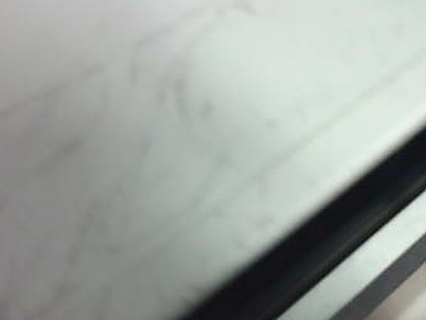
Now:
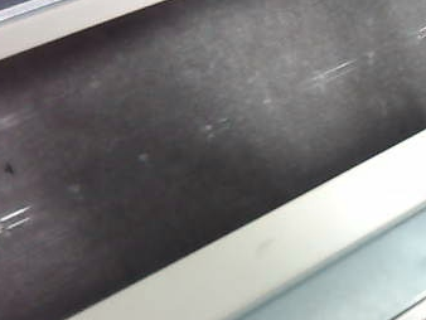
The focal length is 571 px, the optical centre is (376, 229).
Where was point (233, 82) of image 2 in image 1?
out of view
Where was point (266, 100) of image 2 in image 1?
out of view
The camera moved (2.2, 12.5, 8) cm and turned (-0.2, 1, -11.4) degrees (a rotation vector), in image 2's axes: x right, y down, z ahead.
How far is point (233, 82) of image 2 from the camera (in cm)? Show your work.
Match in image 1: out of view, so can't triangulate
Depth by eye ≈ 18.9 cm
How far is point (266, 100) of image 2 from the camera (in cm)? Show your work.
Match in image 1: out of view, so can't triangulate
Depth by eye ≈ 18.5 cm
